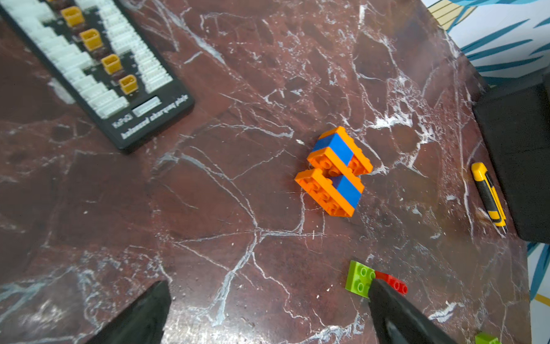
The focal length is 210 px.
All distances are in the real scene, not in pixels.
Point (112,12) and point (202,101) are 0.083 meters apart.
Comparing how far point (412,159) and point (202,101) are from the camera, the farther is point (412,159).
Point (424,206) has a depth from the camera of 0.344 meters.
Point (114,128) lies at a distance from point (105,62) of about 0.045 meters.
